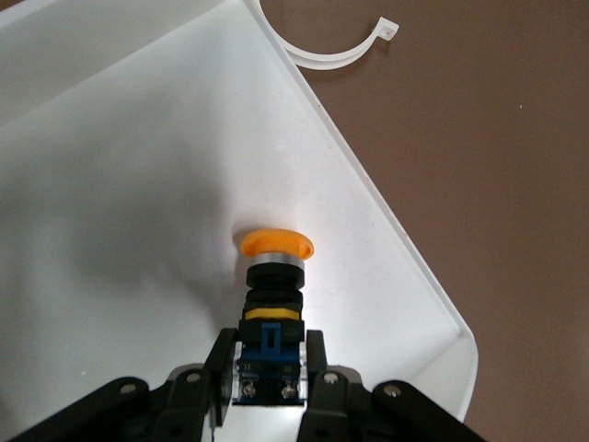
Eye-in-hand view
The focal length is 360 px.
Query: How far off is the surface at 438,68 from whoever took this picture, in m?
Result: Close to 0.446 meters.
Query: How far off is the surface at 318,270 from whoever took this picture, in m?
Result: Close to 0.212 meters.
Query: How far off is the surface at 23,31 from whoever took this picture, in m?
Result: Close to 0.137 meters.
